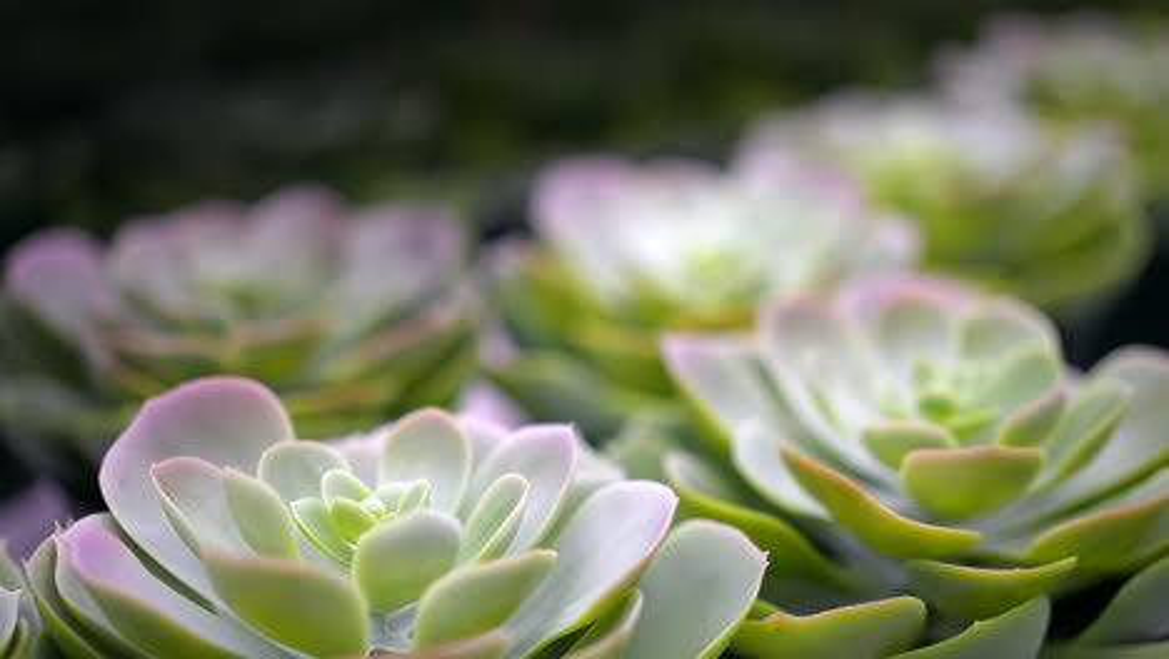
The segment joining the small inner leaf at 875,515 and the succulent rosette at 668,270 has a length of 20.2 cm.
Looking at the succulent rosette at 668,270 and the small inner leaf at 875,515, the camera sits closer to the small inner leaf.
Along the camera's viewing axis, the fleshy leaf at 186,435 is 40.2 cm out.
